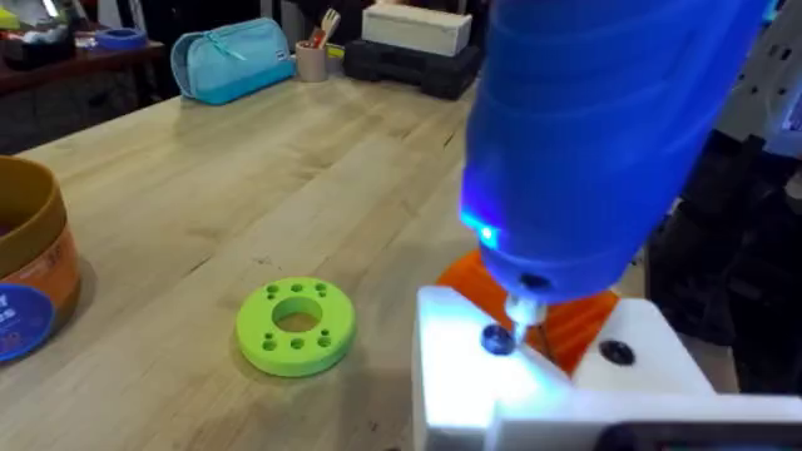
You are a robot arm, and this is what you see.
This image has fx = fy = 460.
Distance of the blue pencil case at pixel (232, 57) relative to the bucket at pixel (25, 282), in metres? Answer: 0.503 metres
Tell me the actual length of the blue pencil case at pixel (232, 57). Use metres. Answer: 0.200 metres
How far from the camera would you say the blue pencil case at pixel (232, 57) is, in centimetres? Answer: 70.5 centimetres
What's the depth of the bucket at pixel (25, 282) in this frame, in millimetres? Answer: 304 millimetres
